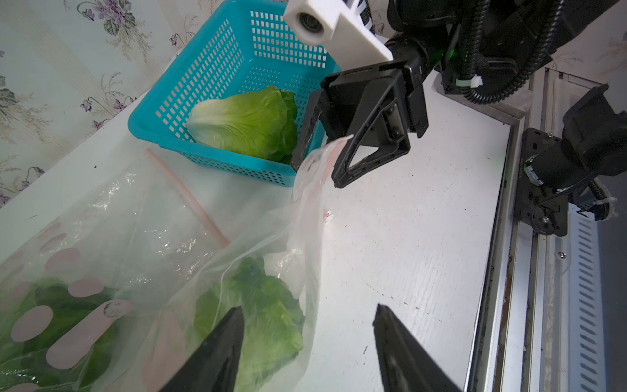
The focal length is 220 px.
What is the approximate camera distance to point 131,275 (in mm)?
310

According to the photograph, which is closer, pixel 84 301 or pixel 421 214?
pixel 84 301

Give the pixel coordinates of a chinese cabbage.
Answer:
(265, 315)

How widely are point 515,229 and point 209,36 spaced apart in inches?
23.86

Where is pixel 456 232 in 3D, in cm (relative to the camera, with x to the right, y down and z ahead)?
(23.1, 5.7, 34.5)

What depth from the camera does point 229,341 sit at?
3.12 inches

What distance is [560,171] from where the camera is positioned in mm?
337

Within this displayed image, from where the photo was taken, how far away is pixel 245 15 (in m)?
0.452

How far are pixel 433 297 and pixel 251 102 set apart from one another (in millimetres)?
367

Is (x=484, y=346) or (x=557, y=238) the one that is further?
(x=557, y=238)

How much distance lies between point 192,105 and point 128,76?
0.218 meters

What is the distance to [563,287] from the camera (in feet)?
1.014

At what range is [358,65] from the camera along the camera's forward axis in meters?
0.196

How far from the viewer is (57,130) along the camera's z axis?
39.7cm

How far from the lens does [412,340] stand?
0.073m

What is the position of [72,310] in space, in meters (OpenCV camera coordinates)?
(-0.218, 0.102, 0.202)

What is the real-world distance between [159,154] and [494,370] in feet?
1.926

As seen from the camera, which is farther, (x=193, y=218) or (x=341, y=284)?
(x=193, y=218)
